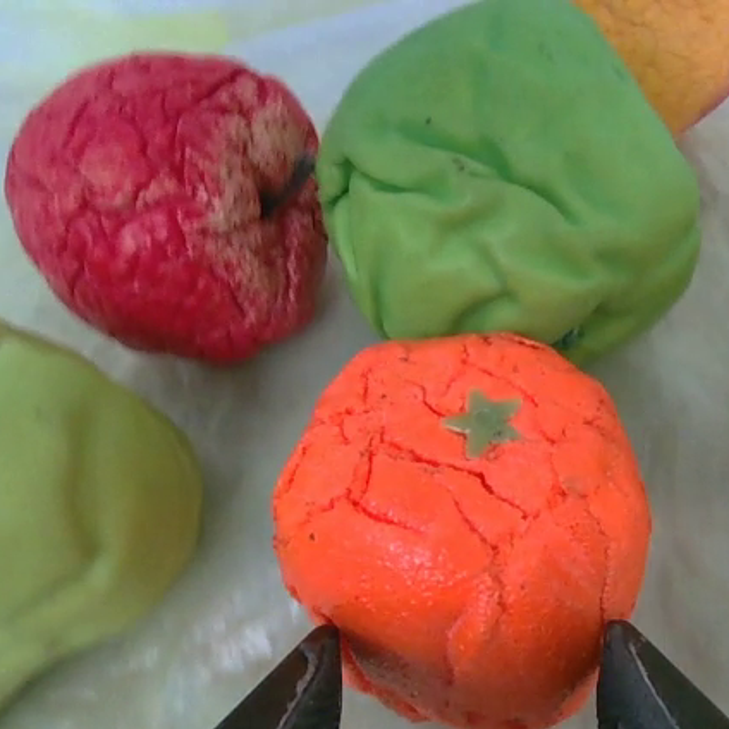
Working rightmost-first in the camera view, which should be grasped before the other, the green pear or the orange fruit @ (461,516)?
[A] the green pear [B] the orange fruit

[B] the orange fruit

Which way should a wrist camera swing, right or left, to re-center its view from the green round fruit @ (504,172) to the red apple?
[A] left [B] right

[A] left

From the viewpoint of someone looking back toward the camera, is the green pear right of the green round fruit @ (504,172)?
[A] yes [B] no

[A] yes

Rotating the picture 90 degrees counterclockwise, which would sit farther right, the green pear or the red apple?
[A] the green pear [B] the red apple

[A] the green pear

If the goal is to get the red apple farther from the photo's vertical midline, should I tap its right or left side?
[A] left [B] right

[B] right

